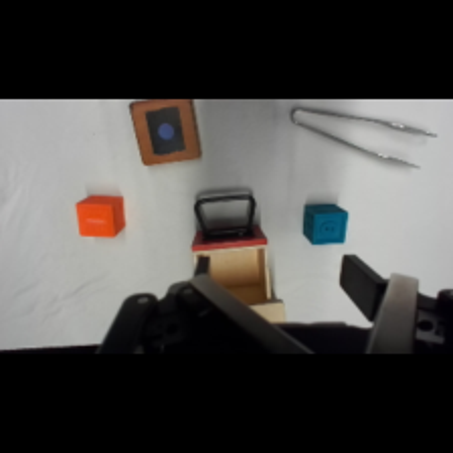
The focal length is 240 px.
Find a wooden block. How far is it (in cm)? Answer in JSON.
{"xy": [166, 132], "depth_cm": 35.7}
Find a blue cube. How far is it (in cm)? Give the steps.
Pixel: (326, 223)
Endpoints: (304, 223), (346, 223)
Apparent span = 346 - 304 = 42 px
Actual span: about 6.6 cm
Depth = focal length * actual span / apparent span = 240 * 6.6 / 42 = 37.7 cm
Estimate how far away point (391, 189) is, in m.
0.43
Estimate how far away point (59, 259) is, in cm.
45.7
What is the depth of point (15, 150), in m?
0.39
